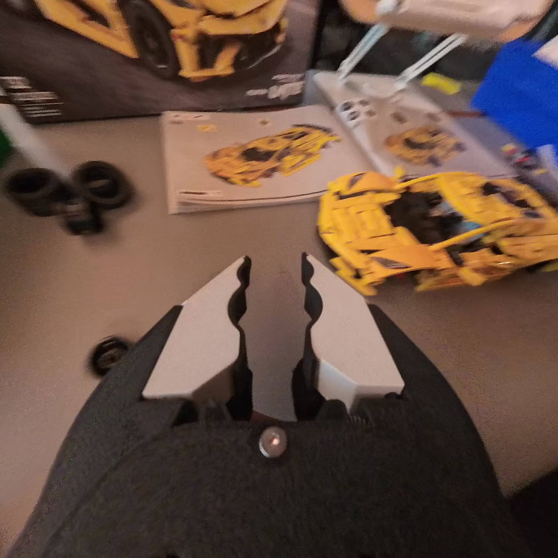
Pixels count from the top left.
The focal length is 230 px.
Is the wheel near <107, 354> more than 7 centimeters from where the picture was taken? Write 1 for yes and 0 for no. 1
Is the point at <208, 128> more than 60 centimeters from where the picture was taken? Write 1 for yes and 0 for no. 0
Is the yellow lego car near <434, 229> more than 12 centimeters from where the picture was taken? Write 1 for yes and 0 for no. 1
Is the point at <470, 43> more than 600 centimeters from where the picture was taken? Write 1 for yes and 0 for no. 0
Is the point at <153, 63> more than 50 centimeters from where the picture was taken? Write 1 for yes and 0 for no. 0
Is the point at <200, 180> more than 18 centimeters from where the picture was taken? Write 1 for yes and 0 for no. 1
